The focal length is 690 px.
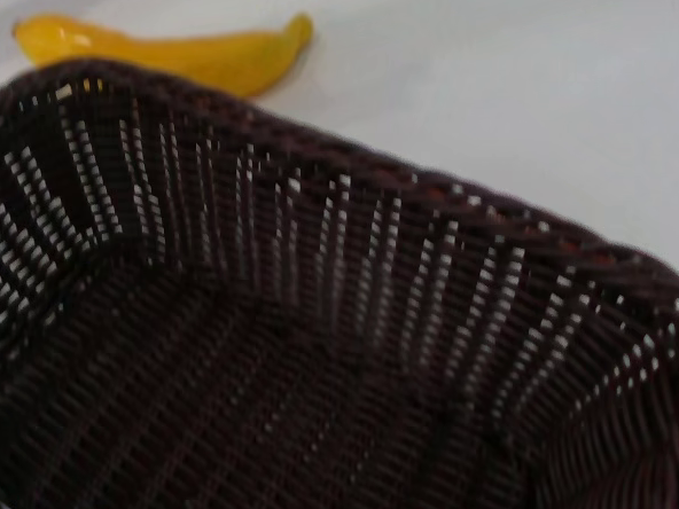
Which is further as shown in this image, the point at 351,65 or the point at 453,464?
the point at 351,65

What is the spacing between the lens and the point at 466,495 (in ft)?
1.028

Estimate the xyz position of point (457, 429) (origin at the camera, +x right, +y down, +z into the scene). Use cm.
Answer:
(5.6, 8.4, 33.2)

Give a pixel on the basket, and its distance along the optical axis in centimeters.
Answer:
(307, 365), 35.5 centimeters

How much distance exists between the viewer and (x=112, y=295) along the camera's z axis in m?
0.385

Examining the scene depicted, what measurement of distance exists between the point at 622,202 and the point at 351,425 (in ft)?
0.622

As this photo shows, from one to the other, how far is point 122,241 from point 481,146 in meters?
0.214

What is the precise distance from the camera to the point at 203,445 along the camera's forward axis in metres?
0.333

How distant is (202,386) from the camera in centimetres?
35.1

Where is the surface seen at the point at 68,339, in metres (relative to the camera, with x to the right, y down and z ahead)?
(-0.144, 0.045, 0.370)

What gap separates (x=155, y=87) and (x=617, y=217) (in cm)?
24.7

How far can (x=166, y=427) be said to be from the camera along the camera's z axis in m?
0.340

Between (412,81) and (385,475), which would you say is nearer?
(385,475)

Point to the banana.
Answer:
(170, 49)

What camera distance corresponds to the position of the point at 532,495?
0.310m

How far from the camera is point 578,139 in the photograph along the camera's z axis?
15.91 inches

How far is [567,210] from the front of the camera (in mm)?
385

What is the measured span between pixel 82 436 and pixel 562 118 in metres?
0.316
